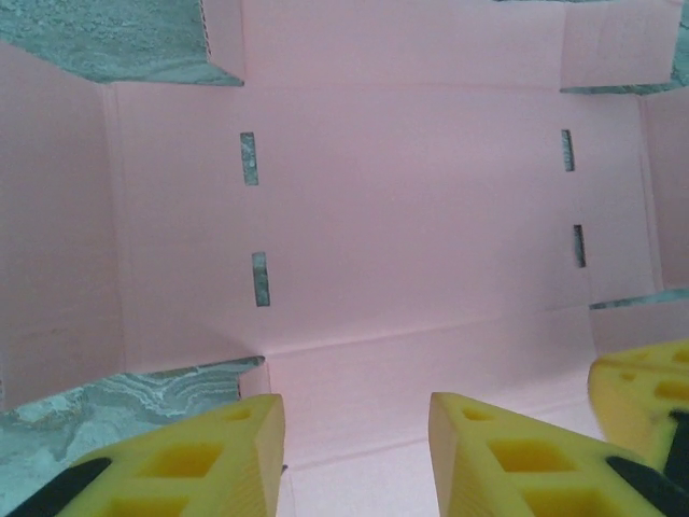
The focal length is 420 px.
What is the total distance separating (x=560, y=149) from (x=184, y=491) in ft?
0.666

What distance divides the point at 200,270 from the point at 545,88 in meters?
0.174

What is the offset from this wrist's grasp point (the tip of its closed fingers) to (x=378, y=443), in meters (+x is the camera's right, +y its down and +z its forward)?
(0.010, 0.037, 0.072)

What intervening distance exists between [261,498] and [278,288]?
9.0 cm

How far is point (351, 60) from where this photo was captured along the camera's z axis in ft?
0.564

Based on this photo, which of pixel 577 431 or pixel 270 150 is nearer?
pixel 270 150

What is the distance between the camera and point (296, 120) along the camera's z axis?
164 mm

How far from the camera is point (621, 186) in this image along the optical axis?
20.6 centimetres

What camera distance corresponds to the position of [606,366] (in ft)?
0.464

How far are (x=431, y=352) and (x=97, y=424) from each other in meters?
0.124

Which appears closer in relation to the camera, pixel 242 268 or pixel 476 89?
pixel 242 268

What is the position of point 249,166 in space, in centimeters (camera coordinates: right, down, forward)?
(-3.8, -3.5, 15.9)

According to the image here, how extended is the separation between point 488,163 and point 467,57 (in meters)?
0.048

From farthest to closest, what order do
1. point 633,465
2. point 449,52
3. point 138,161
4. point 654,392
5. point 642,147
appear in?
point 642,147 → point 449,52 → point 138,161 → point 654,392 → point 633,465

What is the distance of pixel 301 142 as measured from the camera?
0.540ft

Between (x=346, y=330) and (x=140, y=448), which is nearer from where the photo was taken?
(x=140, y=448)

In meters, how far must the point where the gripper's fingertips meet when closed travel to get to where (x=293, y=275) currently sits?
0.077

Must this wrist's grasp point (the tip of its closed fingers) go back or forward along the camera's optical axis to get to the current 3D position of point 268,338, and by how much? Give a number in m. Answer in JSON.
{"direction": "forward", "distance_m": 0.064}

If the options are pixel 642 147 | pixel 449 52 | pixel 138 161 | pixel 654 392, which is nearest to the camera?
pixel 654 392

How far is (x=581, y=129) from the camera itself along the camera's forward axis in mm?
202

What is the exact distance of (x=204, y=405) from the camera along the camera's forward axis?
0.149 meters

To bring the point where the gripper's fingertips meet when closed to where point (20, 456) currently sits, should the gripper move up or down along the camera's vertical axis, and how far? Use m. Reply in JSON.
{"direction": "down", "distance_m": 0.028}

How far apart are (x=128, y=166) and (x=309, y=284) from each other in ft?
0.252

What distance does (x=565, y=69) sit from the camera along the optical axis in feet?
0.660

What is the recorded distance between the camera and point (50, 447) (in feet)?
0.446

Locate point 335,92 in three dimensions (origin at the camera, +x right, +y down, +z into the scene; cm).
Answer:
(-0.6, -6.7, 16.9)

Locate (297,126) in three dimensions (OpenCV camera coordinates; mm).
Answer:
(-20, -52, 164)
